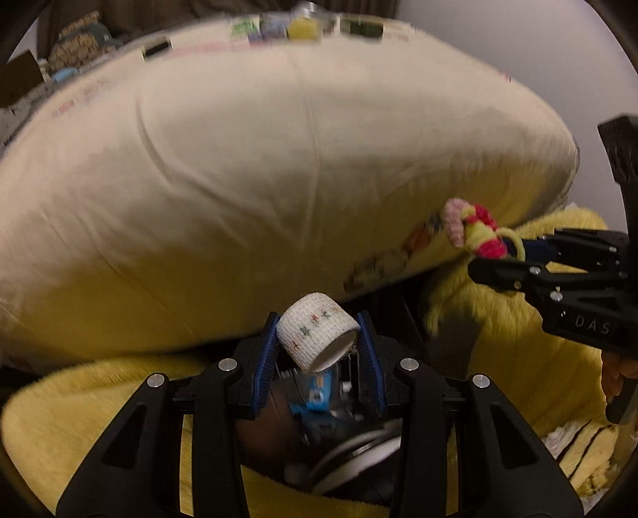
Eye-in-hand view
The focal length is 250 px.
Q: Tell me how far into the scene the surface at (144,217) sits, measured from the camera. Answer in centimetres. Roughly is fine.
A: I'd say 11 centimetres.
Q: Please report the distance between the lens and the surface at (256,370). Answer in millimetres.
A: Close to 77 millimetres.
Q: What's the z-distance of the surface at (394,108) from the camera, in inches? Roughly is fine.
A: I'd estimate 5 inches.
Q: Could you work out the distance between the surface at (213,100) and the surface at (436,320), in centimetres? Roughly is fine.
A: It comes to 44 centimetres.
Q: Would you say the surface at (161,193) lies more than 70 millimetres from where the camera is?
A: Yes
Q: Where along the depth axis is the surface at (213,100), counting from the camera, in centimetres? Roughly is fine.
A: It's 11 centimetres away.
